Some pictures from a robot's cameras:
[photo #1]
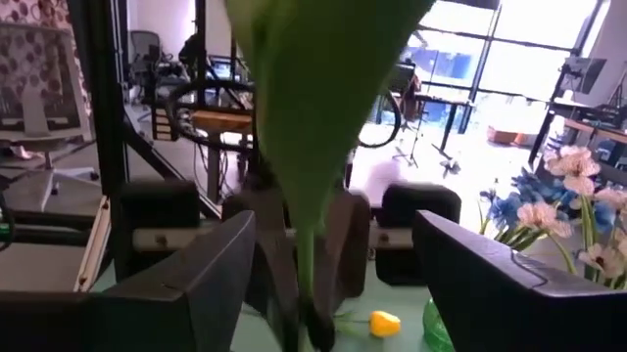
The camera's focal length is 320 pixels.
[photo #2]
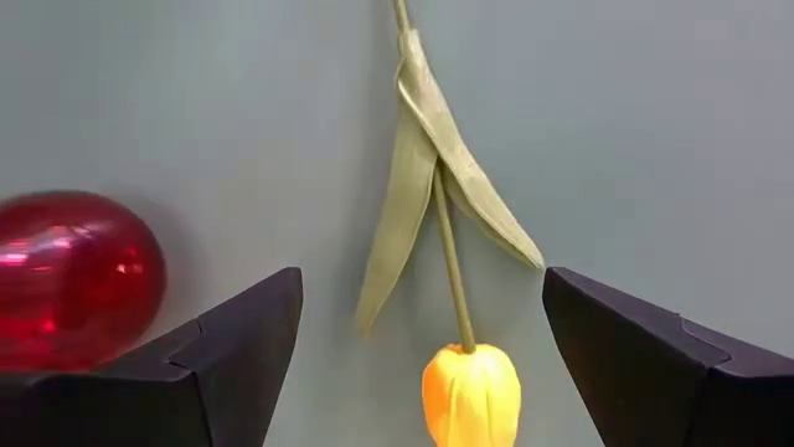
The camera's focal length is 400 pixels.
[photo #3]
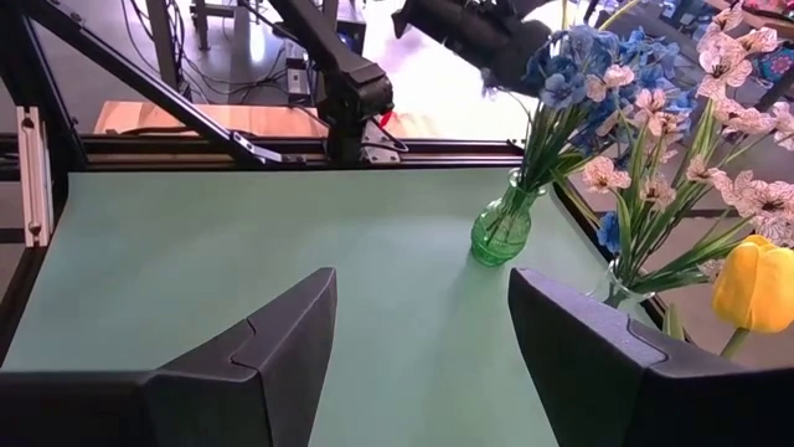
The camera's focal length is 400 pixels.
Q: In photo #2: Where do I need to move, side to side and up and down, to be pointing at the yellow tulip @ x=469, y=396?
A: right: 1.5 centimetres and down: 5.3 centimetres
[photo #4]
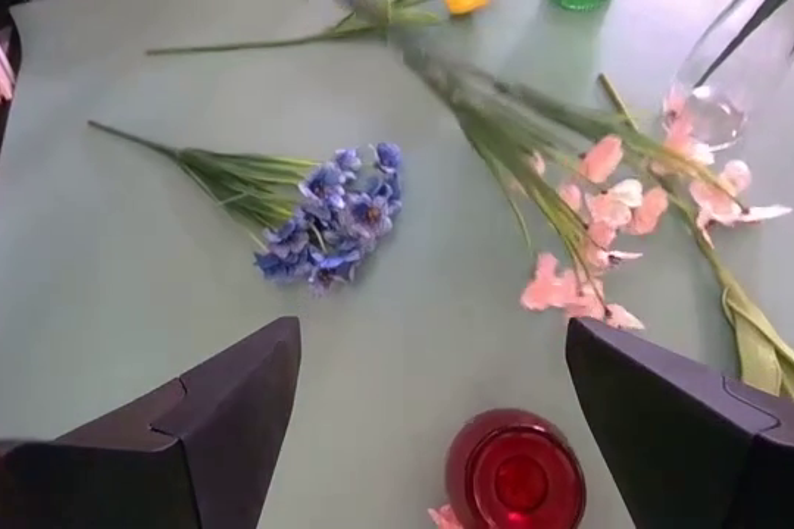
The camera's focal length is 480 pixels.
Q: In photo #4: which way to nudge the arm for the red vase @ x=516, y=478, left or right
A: right
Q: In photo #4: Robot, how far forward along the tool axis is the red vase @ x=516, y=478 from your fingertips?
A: about 4.5 centimetres
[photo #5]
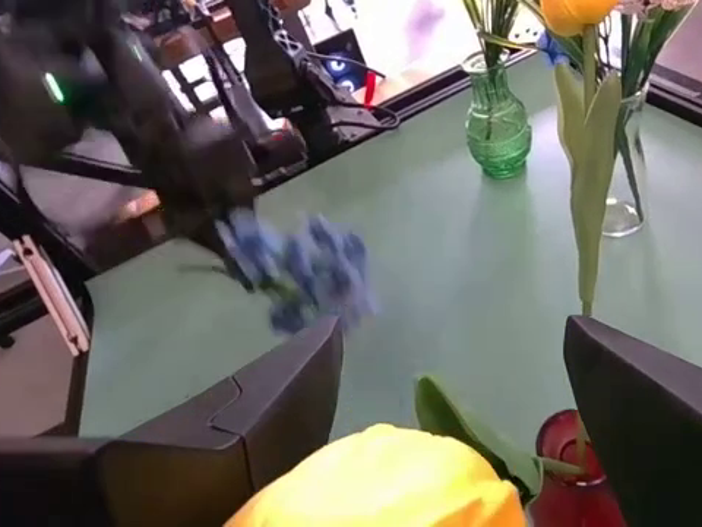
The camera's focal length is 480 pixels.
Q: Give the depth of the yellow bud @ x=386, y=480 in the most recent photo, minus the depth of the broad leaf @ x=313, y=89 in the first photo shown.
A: -2.2 centimetres
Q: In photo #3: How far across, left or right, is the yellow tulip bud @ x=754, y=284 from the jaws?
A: right: 15.3 centimetres
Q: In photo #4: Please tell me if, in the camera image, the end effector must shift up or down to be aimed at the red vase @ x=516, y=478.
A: down
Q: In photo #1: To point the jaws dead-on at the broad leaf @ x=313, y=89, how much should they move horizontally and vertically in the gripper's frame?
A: left: 1.0 centimetres and up: 4.7 centimetres
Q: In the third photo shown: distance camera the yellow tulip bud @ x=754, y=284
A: about 18.2 centimetres
